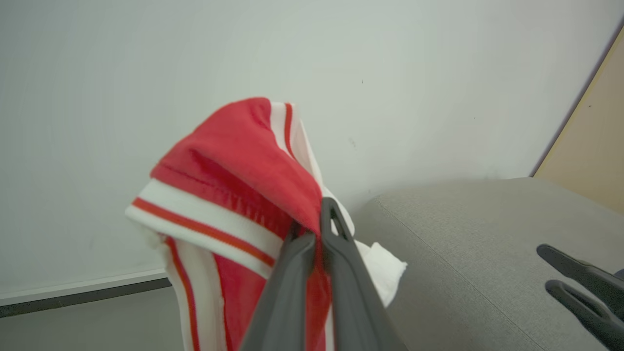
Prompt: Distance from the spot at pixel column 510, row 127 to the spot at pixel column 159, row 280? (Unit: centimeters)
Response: Roughly 147.3 cm in a straight line.

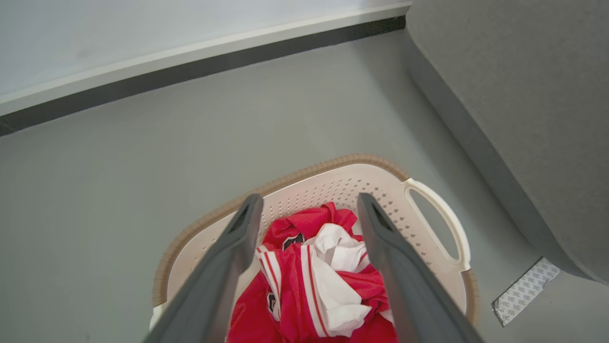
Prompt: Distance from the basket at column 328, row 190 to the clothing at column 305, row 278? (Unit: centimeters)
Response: Roughly 12.4 cm in a straight line.

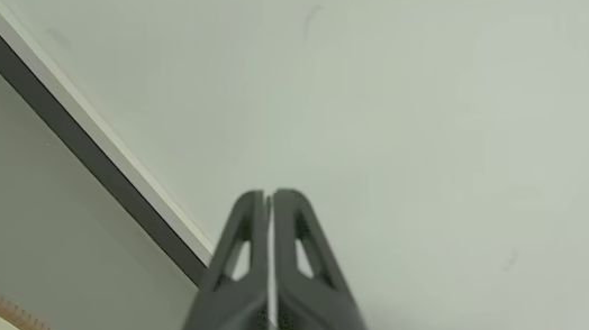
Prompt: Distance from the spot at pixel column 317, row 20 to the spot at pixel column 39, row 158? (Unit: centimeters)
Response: Roughly 38.1 cm in a straight line.

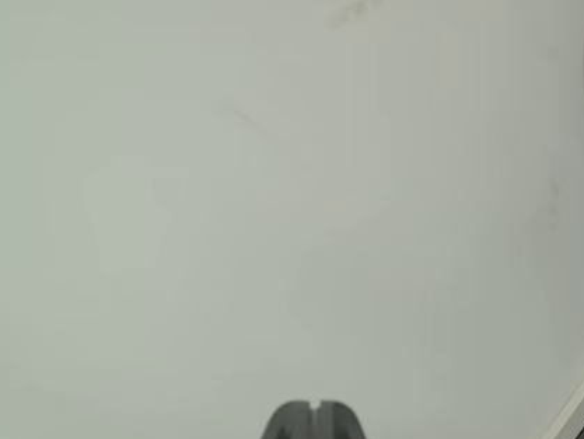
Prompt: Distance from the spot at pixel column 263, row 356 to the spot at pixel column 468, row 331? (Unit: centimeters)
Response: Roughly 19.0 cm in a straight line.

